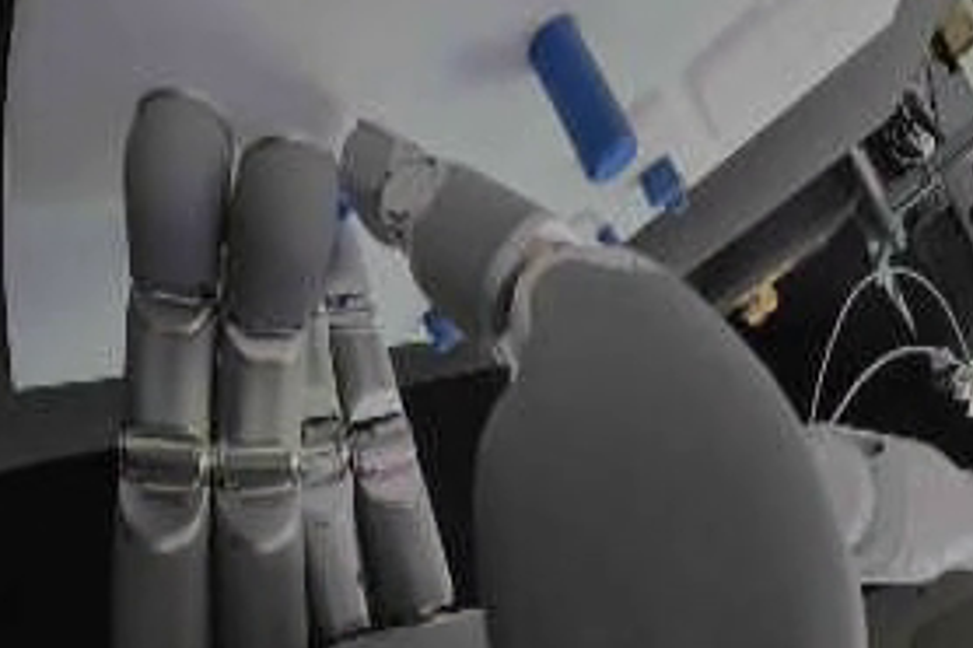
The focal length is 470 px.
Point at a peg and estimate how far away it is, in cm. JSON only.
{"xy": [582, 92], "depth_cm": 11.6}
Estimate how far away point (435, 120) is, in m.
0.150
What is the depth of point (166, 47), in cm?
8.3
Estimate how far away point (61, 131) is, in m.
0.081
